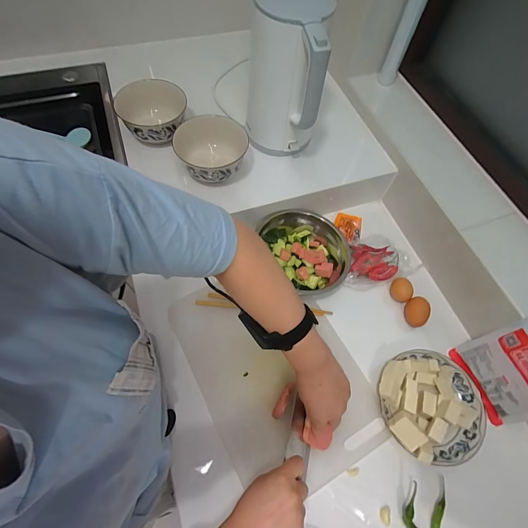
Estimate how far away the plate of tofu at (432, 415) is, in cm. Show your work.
Edges: (431, 350), (432, 464)
True span ≈ 19.0 cm
Span in the image = √((432 - 431)² + (464 - 350)²) = 114 px
Focal length ≈ 310 px
Depth = focal length · true span / span in the image = 310 · 19.0 / 114 = 51.7 cm
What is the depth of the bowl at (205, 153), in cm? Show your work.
Edges: (171, 145), (248, 145)
True span ≈ 14.9 cm
Span in the image = 248 - 171 = 77 px
Depth = focal length · true span / span in the image = 310 · 14.9 / 77 = 60.0 cm
